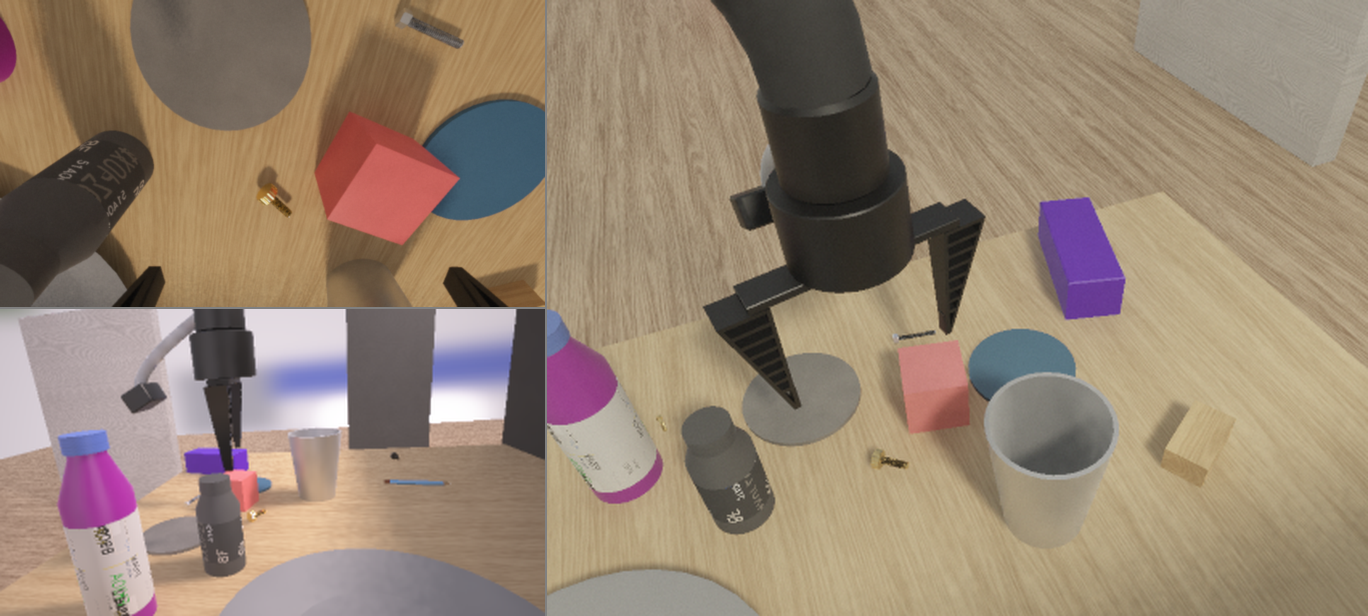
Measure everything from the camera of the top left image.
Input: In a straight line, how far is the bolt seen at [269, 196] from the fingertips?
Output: 7.4 cm.
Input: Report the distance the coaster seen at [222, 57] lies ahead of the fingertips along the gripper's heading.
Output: 8.0 cm.
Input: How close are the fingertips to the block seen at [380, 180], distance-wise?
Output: 5.8 cm.
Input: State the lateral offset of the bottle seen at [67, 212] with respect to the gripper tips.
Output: Left 9.6 cm.
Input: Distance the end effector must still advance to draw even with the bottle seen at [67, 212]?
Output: 1.4 cm.
